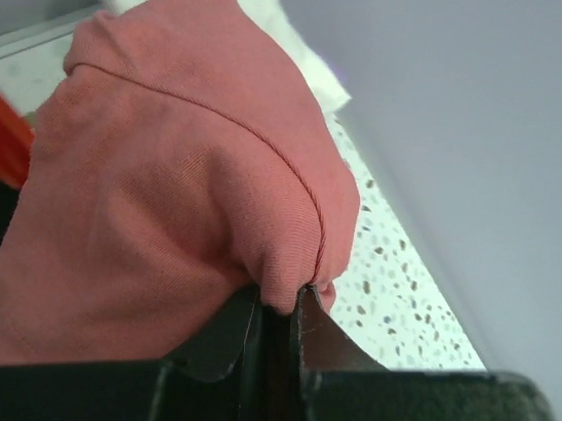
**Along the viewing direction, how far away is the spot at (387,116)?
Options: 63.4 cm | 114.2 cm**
63.4 cm

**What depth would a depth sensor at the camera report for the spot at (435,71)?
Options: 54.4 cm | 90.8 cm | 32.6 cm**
54.4 cm

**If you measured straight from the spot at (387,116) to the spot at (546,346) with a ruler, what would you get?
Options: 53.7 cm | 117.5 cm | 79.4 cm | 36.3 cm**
53.7 cm

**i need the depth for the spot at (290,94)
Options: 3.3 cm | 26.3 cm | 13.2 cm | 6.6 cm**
13.2 cm

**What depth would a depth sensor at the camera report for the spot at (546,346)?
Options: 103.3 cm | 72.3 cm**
72.3 cm

